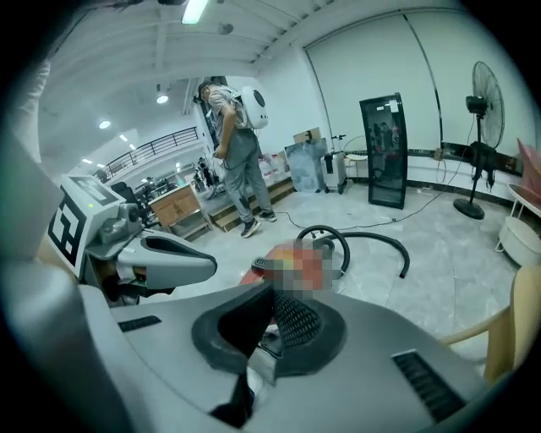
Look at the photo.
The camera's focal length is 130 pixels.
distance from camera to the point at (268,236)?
Somewhere near 53 inches.
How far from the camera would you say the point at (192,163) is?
The camera is 246 inches from the point at (192,163).
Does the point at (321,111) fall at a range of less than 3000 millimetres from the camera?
yes
